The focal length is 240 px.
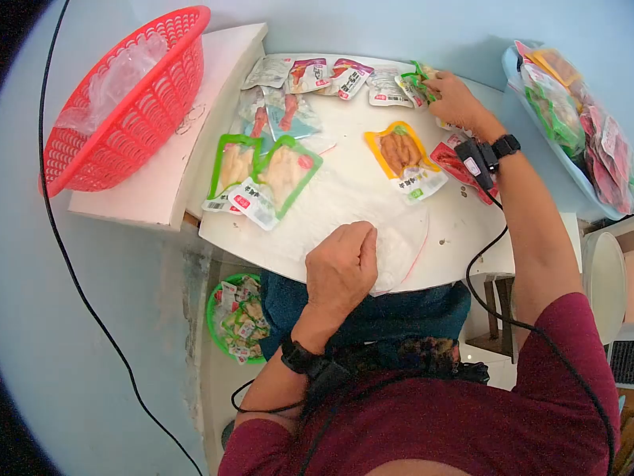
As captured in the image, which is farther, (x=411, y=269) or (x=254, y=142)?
(x=254, y=142)

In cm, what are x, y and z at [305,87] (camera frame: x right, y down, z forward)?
(-2.8, -27.1, 38.2)

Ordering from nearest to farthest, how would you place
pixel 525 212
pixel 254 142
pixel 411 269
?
pixel 525 212 < pixel 411 269 < pixel 254 142

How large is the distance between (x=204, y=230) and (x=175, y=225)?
8.5 cm

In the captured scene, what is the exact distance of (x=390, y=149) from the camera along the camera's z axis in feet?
1.14

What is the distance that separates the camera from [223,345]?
2.571ft

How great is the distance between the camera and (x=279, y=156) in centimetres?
34.9

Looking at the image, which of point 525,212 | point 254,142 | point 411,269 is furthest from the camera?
point 254,142

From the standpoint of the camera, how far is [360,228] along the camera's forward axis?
0.949 ft

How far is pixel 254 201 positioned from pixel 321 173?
4.20 inches

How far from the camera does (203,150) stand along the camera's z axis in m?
0.29

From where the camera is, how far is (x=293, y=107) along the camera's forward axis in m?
0.36

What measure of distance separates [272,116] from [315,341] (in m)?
0.34

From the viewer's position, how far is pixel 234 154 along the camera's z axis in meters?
0.36

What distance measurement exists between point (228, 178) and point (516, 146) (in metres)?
0.42

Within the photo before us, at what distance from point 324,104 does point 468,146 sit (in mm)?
255

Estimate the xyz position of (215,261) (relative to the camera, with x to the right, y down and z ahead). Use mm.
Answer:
(-411, 95, 920)

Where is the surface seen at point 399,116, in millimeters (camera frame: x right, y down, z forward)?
(139, -212, 368)

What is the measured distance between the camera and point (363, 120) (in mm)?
372

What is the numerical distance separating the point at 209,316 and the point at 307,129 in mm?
770

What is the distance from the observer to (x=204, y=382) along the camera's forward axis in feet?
2.62
